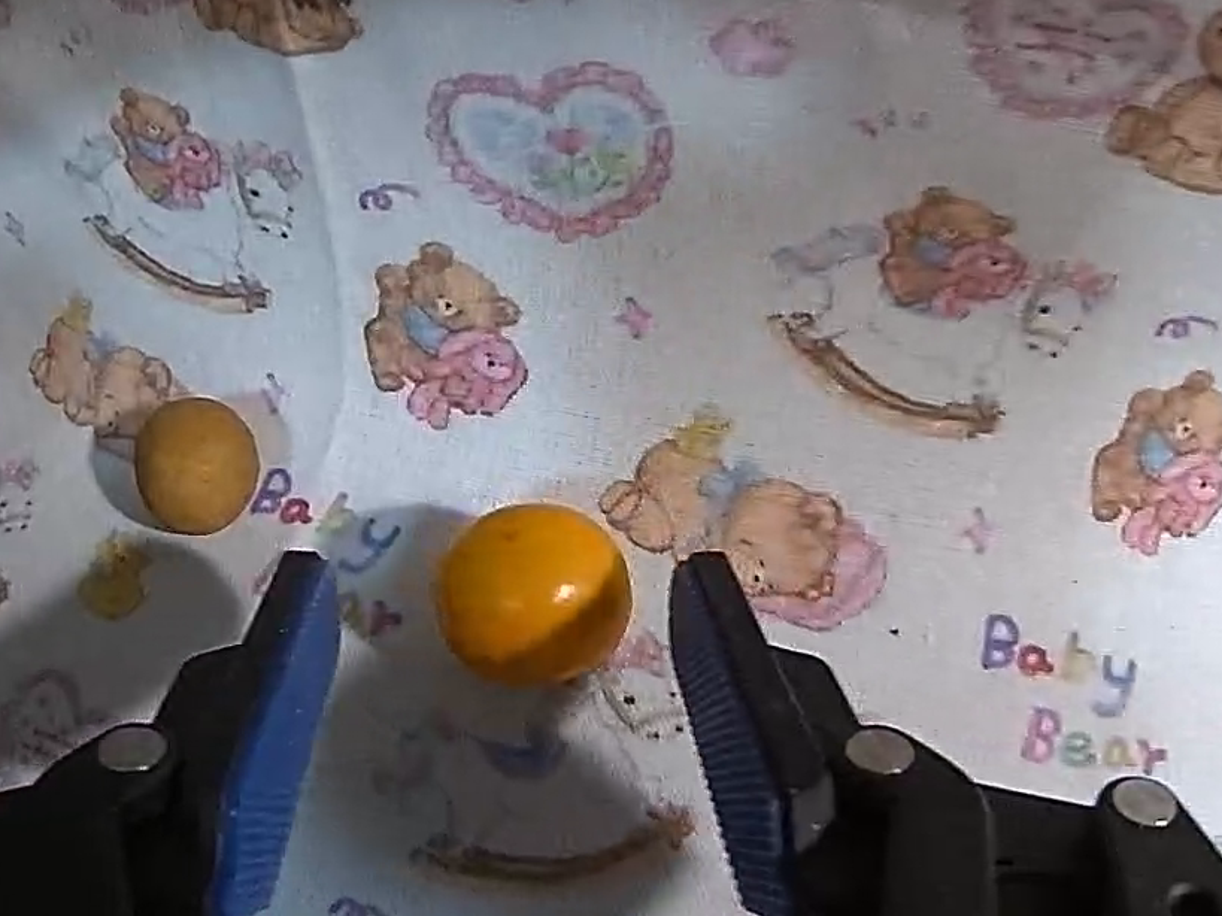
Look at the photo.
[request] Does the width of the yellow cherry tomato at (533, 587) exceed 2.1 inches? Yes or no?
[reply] no
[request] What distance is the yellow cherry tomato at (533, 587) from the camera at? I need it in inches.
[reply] Somewhere near 5 inches.
